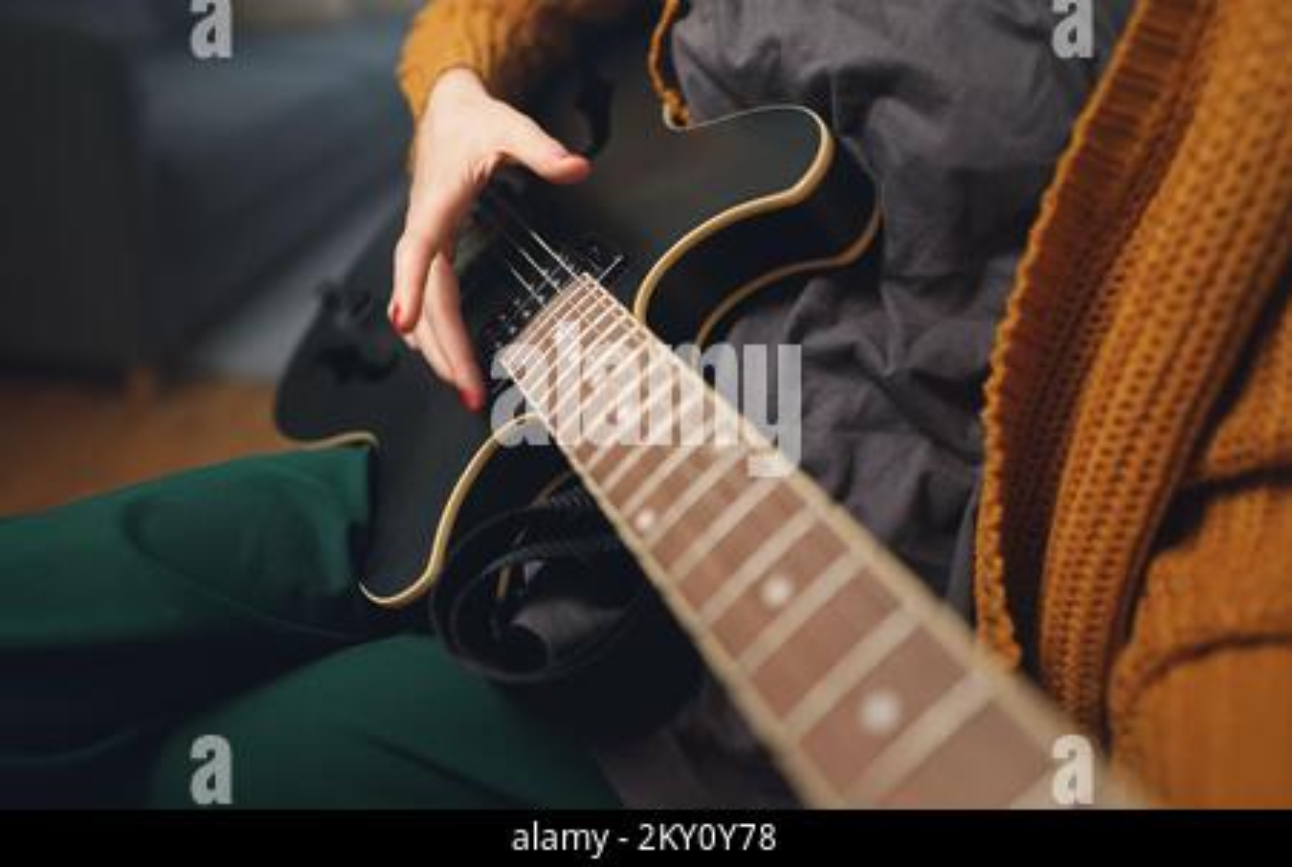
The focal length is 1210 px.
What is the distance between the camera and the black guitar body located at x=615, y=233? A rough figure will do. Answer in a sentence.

The estimated depth of the black guitar body located at x=615, y=233 from the camera is 62 centimetres.

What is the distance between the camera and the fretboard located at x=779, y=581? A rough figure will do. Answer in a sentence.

The estimated depth of the fretboard located at x=779, y=581 from the camera is 38 centimetres.

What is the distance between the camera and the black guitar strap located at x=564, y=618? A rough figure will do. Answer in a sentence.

The estimated depth of the black guitar strap located at x=564, y=618 from the camera is 56 centimetres.

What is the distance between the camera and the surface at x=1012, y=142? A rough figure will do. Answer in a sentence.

The estimated depth of the surface at x=1012, y=142 from the camera is 52 centimetres.

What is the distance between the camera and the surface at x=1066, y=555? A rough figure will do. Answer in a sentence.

The estimated depth of the surface at x=1066, y=555 from the camera is 43 centimetres.

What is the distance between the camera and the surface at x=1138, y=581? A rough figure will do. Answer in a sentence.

The estimated depth of the surface at x=1138, y=581 from the camera is 43 centimetres.

